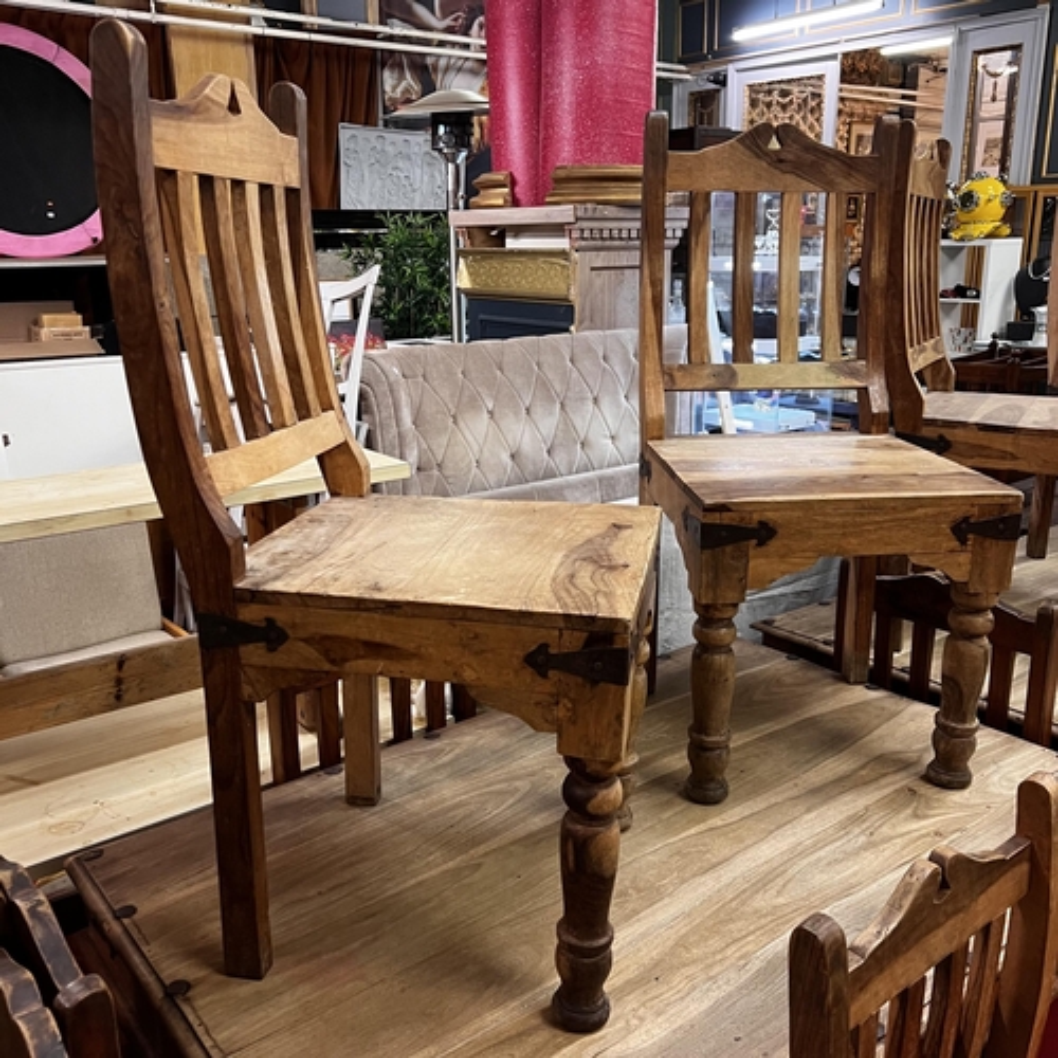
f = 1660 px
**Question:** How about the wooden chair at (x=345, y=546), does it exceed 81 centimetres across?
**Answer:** No

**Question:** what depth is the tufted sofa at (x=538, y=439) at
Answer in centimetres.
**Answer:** 393.7 centimetres

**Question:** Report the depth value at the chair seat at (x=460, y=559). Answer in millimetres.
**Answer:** 1898 millimetres

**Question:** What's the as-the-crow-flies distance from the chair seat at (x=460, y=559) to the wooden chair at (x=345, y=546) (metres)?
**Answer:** 0.148 metres

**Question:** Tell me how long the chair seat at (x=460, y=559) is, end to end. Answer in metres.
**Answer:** 0.461 metres

